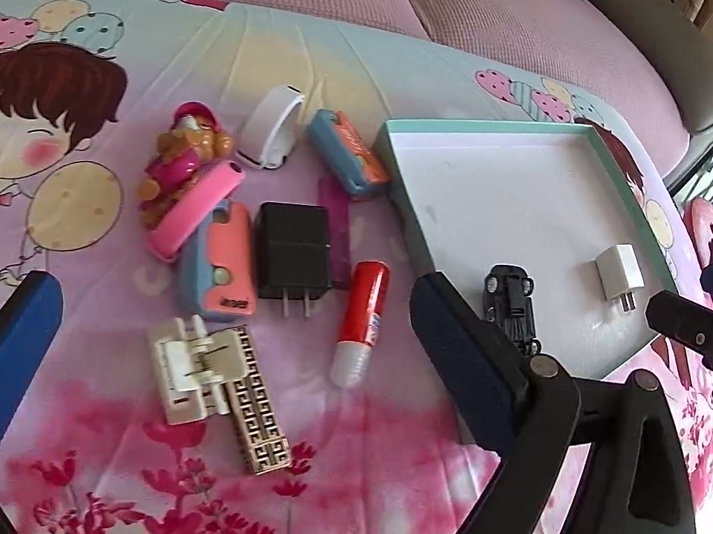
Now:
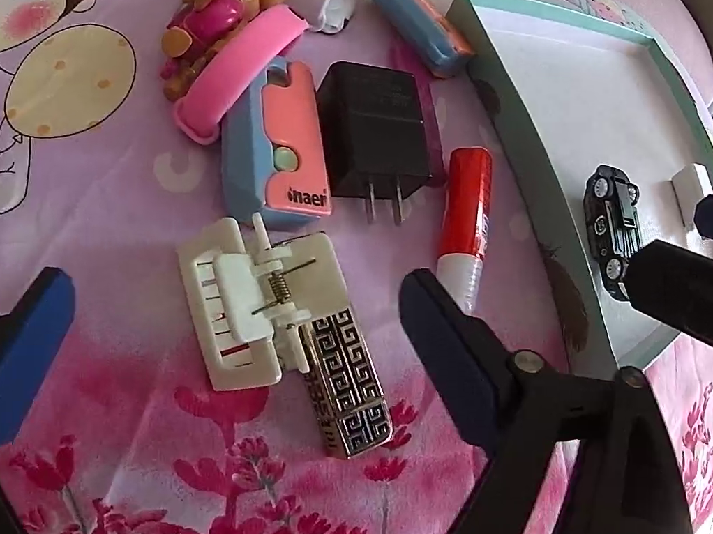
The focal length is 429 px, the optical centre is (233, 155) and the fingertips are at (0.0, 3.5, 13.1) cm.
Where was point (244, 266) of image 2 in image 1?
[182, 348]
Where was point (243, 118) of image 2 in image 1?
[193, 247]
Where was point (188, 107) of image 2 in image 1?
[156, 237]
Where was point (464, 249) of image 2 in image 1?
[357, 338]
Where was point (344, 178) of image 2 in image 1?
[264, 288]
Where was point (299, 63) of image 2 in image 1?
[238, 203]
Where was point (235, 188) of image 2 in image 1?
[184, 296]
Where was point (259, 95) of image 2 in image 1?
[205, 230]
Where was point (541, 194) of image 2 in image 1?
[432, 294]
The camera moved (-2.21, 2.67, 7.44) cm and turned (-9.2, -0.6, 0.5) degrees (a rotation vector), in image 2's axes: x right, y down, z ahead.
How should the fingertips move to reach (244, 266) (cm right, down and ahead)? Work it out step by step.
Same point in image 1: (182, 348)
Lens distortion: too large to triangulate
Depth by eye ≈ 10.6 cm
Right of the camera = (x - centre x) * depth / focal length = (244 - 233) * 10.6 / 429 = 0.3 cm
Down from the camera = (y - centre y) * depth / focal length = (266 - 155) * 10.6 / 429 = 2.7 cm
Offset = (right, down, depth) - fingertips = (0.3, 2.7, 10.6) - (0.0, 3.5, 13.1) = (0.3, -0.8, -2.5) cm
If I closed now, would that point be between the fingertips? maybe
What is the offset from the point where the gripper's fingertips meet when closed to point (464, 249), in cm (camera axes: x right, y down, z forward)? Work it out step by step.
Same point in image 1: (357, 338)
Lens distortion: too large to triangulate
Depth by eye ≈ 14.8 cm
Right of the camera ≈ 9.1 cm
Down from the camera ≈ 3.7 cm
Offset = (right, down, depth) - fingertips = (9.1, 3.7, 14.8) - (0.0, 3.5, 13.1) = (9.1, 0.2, 1.7) cm
If I closed now, would that point be between the fingertips? no
